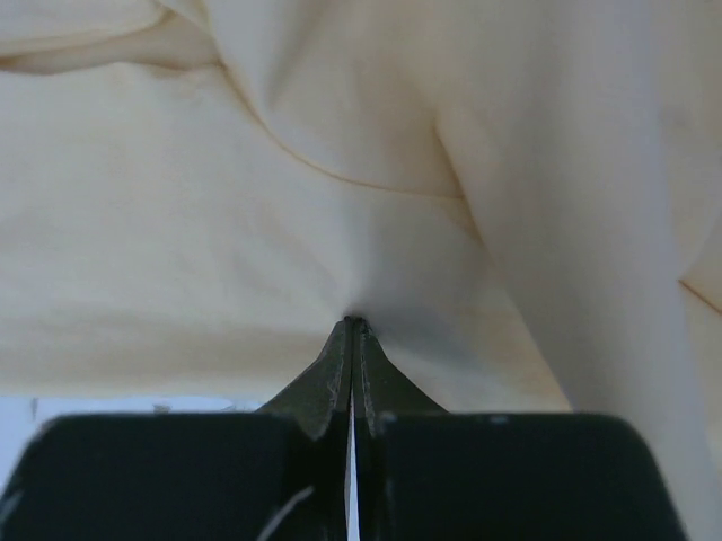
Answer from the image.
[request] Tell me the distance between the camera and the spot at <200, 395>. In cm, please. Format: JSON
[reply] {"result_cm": 16.6}
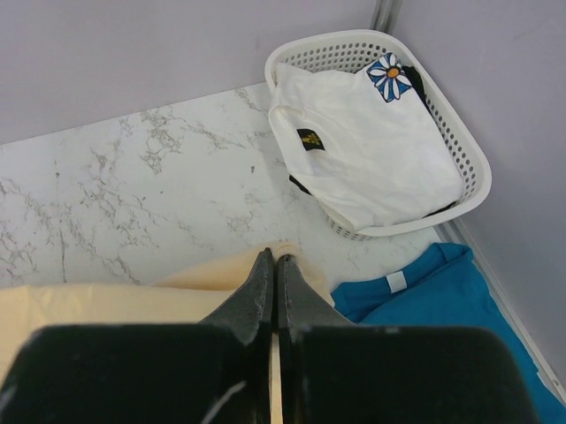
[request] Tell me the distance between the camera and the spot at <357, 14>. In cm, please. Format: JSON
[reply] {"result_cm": 56.8}
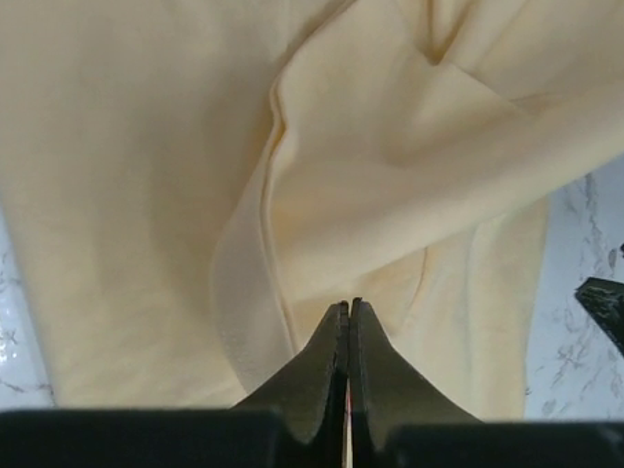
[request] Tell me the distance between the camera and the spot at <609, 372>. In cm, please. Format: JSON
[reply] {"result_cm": 35.8}
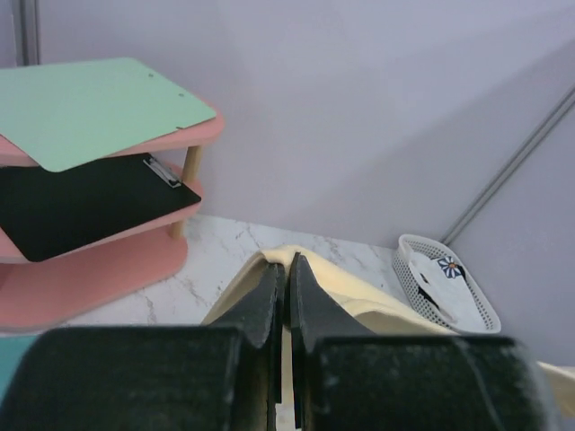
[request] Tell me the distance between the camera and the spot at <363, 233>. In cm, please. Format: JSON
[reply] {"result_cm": 113.0}
